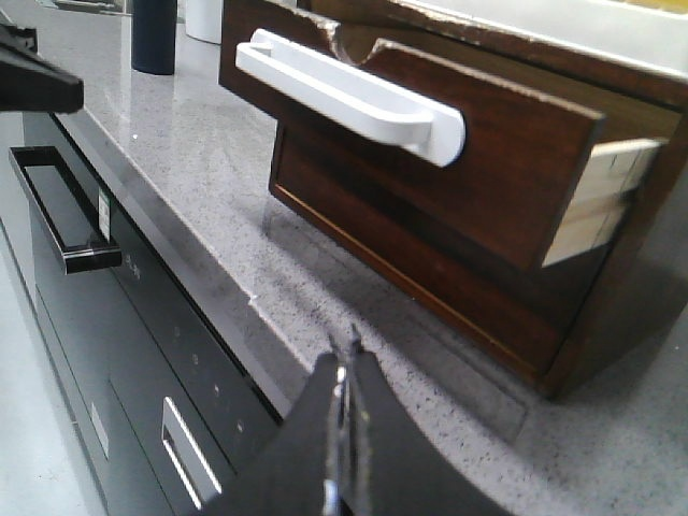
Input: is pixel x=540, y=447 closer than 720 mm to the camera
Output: yes
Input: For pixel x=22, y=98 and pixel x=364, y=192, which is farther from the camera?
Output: pixel x=364, y=192
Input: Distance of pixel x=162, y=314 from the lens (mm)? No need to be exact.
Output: 571
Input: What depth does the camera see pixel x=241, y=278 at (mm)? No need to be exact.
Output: 400
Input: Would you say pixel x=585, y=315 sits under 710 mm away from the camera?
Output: yes
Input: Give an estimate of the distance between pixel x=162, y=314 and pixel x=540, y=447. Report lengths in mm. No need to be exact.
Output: 410
